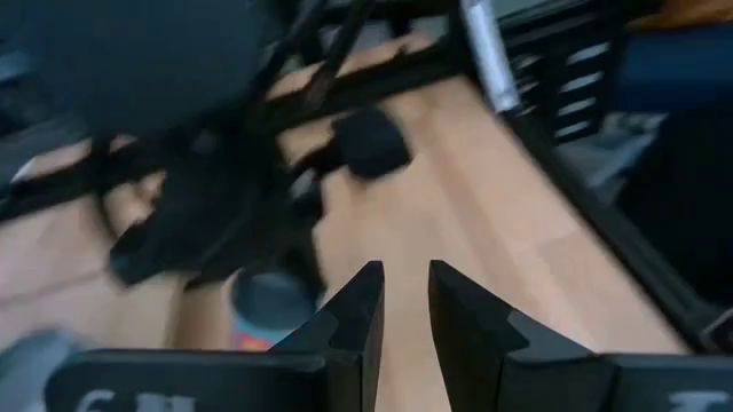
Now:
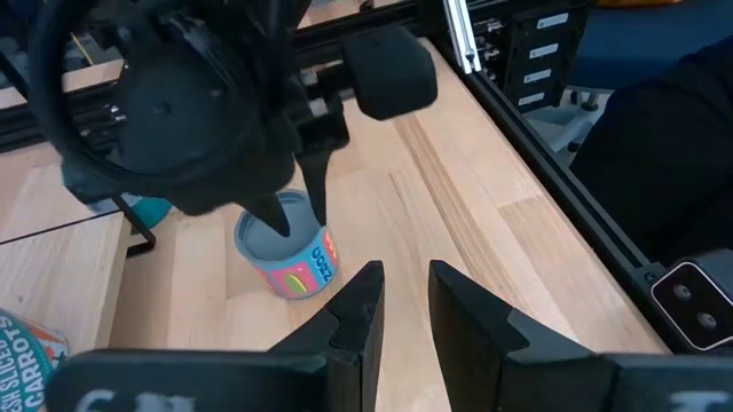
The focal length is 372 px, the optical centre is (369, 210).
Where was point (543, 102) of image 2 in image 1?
[589, 130]
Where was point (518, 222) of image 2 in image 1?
[557, 259]
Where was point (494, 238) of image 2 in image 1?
[532, 276]
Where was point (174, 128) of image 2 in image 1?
moved
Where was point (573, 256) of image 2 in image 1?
[617, 296]
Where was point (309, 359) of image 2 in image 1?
on the gripper
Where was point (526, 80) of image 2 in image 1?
[565, 111]
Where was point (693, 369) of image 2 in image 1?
on the gripper
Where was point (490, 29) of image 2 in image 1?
[525, 64]
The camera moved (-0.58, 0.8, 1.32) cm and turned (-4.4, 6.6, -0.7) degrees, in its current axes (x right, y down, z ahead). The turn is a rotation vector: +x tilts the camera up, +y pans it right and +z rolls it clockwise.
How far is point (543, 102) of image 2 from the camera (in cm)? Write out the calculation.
Match in image 1: (589, 130)
Lens distortion: small
Corrected for the turn = (589, 130) rotated by (4.4, -6.6, 0.7) degrees = (539, 108)
Disparity in y = 108 - 102 = 6 px, too small to triangulate
Depth by eye ≈ 62.3 cm
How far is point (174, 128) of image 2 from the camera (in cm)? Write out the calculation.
Match in image 1: it moved, so can't triangulate
Depth by eye ≈ 14.9 cm
